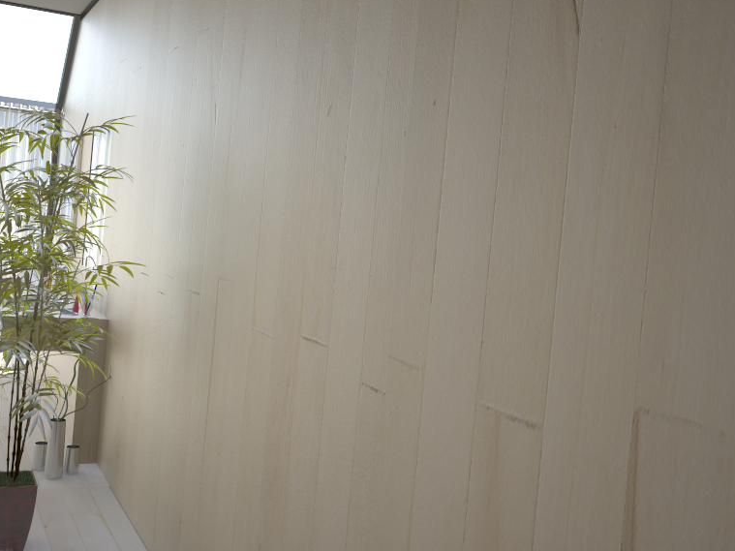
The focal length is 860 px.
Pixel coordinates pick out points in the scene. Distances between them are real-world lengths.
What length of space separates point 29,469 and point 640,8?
4026mm

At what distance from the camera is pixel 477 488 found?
153 cm

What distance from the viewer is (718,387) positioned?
3.59 feet

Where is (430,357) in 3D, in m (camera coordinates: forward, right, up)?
(1.69, 0.12, -0.16)

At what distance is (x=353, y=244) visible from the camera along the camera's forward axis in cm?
201

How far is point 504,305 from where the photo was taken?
149 cm

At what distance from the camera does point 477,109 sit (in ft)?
5.20

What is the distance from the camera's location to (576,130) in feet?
4.41

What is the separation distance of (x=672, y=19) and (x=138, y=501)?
3161mm

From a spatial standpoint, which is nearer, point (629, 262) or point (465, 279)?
point (629, 262)

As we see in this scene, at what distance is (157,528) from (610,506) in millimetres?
2540

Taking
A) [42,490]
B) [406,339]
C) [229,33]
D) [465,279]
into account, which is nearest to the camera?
[465,279]

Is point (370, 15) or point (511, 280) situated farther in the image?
point (370, 15)

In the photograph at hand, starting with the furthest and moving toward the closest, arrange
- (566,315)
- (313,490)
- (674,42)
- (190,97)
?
(190,97), (313,490), (566,315), (674,42)

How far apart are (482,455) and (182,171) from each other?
2219 millimetres

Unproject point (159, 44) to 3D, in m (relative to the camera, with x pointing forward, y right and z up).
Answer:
(3.89, -0.96, 1.07)

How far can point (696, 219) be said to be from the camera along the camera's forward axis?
1133 mm

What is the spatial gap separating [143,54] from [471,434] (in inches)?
127

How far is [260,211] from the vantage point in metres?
2.57

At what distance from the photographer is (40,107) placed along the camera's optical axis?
21.9 feet

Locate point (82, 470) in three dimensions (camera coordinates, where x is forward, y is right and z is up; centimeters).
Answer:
(444, -148, -101)

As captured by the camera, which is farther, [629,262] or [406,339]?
[406,339]

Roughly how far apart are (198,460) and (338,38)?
158 centimetres
